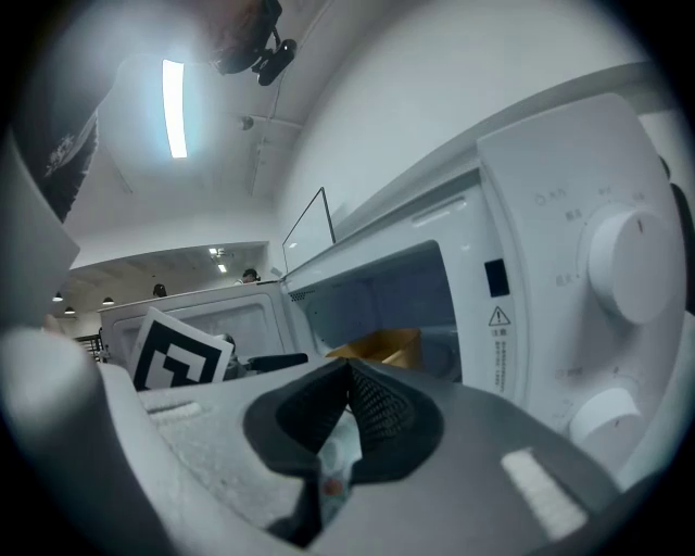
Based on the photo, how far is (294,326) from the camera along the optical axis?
1.023 feet

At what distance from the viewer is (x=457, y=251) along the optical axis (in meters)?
0.099

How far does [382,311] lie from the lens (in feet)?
1.624

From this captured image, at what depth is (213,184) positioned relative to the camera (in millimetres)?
2205

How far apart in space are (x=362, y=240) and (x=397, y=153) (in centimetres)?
95.6

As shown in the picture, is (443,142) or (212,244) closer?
(443,142)

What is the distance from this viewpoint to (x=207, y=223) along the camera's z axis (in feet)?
7.316

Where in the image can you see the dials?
[635, 251]

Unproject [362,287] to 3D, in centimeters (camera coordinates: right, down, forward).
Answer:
(4.2, 3.0, 47.3)

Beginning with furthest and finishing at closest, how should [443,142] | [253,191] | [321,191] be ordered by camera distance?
[253,191] → [321,191] → [443,142]

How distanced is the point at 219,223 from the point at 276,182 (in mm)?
1240

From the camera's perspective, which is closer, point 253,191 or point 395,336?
point 395,336

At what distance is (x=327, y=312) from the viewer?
0.396 m

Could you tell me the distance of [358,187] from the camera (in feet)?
3.538

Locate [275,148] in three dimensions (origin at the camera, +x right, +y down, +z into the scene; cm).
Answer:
(-102.5, -182.5, 185.9)

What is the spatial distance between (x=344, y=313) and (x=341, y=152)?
4.431 feet

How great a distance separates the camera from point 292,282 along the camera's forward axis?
0.953 feet

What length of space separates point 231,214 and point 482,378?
3.439 m
